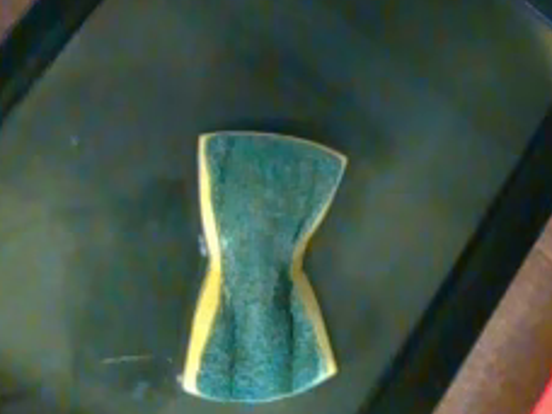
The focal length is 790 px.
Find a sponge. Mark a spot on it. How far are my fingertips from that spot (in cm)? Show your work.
Where the fingertips would meet: pixel (383, 406), depth ≈ 9.5 cm
Sponge: pixel (257, 354), depth ≈ 26.9 cm
Ahead = object depth - fingertip depth = 26.9 - 9.5 = 17.4 cm
Right of the fingertips ≈ -4.5 cm
Down from the fingertips ≈ 4.4 cm
Straight-line distance = √(ahead² + right² + down²) = √(17.4² + (-4.5)² + 4.4²) = 18.5 cm
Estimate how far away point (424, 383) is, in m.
0.30
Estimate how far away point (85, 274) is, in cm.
28.2
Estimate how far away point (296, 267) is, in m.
0.28
